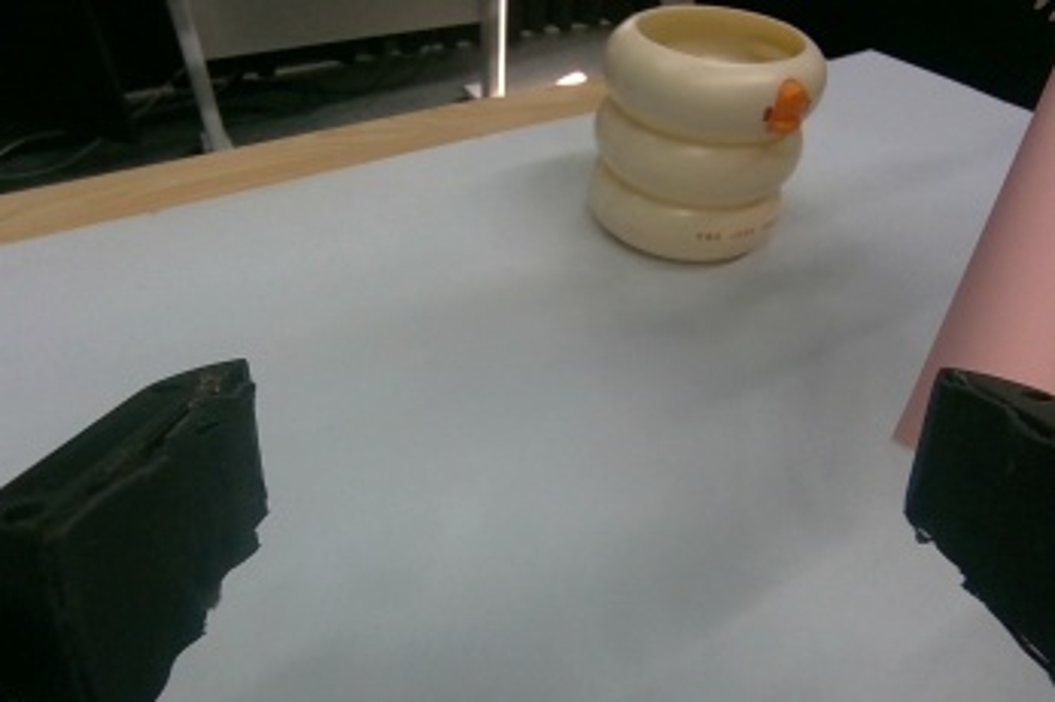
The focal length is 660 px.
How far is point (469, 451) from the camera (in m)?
0.248
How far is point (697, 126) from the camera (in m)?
0.286
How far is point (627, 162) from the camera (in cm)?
31.3
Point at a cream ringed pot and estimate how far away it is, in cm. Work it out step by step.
Location: (709, 174)
Endpoints: (601, 145), (787, 175)
Size in pixels = √((787 - 601)² + (175 - 145)²) = 188 px
Real size ≈ 8.9 cm
Depth = focal length × real size / size in pixels = 660 × 8.9 / 188 = 31.2 cm
